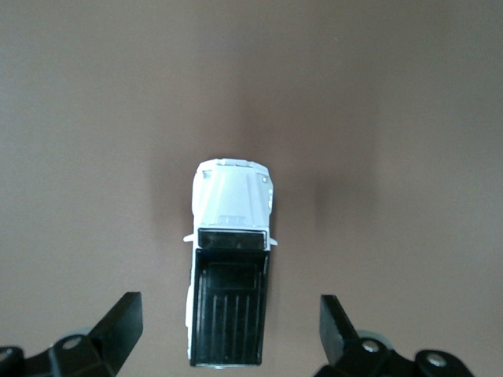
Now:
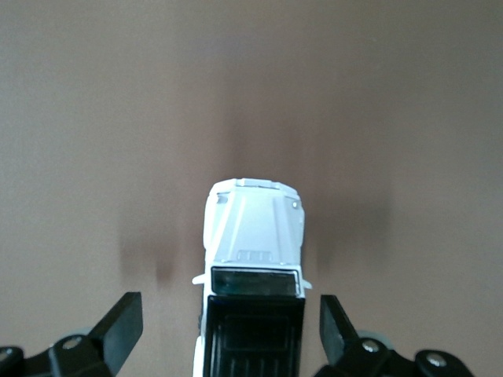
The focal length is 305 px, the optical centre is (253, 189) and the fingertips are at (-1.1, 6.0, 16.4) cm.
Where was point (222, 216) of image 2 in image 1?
[207, 189]
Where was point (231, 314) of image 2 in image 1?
[213, 262]
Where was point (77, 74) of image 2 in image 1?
[83, 71]
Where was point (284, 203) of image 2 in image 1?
[256, 178]
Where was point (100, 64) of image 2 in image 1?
[102, 62]
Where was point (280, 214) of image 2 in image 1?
[252, 187]
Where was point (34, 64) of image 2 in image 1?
[47, 63]
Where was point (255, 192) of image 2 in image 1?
[233, 169]
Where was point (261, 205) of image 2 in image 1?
[237, 180]
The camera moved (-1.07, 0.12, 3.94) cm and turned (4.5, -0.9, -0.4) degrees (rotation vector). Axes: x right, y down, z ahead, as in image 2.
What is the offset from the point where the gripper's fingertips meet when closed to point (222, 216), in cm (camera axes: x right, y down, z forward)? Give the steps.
In image 1: (207, 189)
Lens distortion: small, but the point shifts too little to triangulate reliably
Depth by eye ≈ 15.0 cm
Right of the camera = (x - centre x) × depth / focal length = (222 - 253) × 15.0 / 305 = -1.5 cm
Down from the camera = (y - centre y) × depth / focal length = (216 - 189) × 15.0 / 305 = 1.3 cm
From the fingertips = (right, down, depth) - fingertips = (-1.5, 1.3, 15.0) - (-1.1, 6.0, 16.4) = (-0.4, -4.7, -1.4) cm
Between the fingers? no
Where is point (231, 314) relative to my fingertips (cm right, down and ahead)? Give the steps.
In image 1: (213, 262)
Lens distortion: small
Corrected for the turn = (213, 262) rotated by (-4.5, 0.9, 0.4) degrees = (216, 287)
Parallax in y = 287 - 314 = -27 px
Pixels from centre = 287 - 189 = 98 px
Depth = (focal length × move down - pixels from centre × move ahead) / parallax = (305 × 0.12 - 98 × 3.94) / (-27) = (36.6 - 386.12) / (-27) = -349.52 / (-27) = 12.9 cm
Right of the camera = (x - centre x) × depth / focal length = (231 - 253) × 12.9 / 305 = -0.9 cm
Down from the camera = (y - centre y) × depth / focal length = (314 - 189) × 12.9 / 305 = 5.3 cm
From the fingertips = (right, down, depth) - fingertips = (-0.9, 5.3, 12.9) - (-1.1, 6.0, 16.4) = (0.2, -0.7, -3.5) cm
Between the fingers? maybe
